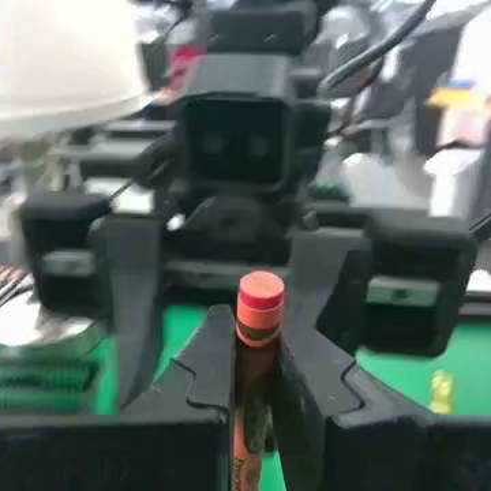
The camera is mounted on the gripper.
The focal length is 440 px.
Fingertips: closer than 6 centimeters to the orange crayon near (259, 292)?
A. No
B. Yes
B
